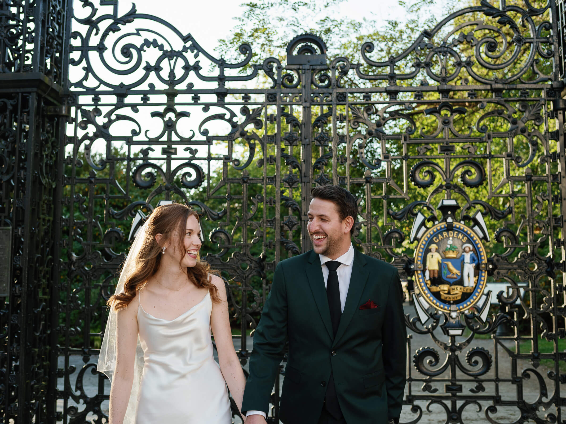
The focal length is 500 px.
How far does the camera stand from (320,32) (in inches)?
459

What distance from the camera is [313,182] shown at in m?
4.92

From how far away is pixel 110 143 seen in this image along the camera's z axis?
508 centimetres

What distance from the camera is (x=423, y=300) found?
4.80 metres

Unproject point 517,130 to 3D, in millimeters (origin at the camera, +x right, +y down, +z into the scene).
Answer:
(2256, -790, 4875)

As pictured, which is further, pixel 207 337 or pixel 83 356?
pixel 83 356

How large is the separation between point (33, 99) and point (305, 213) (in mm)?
2708

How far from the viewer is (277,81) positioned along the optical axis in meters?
5.02

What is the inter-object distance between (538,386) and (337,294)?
24.0 ft

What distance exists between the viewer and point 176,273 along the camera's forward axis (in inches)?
126

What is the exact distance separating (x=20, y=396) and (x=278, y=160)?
3.09 metres

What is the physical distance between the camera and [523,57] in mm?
10331

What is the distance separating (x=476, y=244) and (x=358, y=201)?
1169 mm

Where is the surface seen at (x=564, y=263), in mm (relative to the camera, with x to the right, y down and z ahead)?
(2575, 472, 4635)

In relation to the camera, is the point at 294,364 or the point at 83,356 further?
the point at 83,356

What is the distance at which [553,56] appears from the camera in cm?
493

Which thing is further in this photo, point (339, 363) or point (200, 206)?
point (200, 206)

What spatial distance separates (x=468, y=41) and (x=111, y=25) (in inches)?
140

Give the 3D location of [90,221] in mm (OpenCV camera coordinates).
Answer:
(-1855, 96, 4854)

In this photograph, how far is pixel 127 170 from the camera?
4937 millimetres

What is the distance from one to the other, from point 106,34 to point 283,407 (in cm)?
400
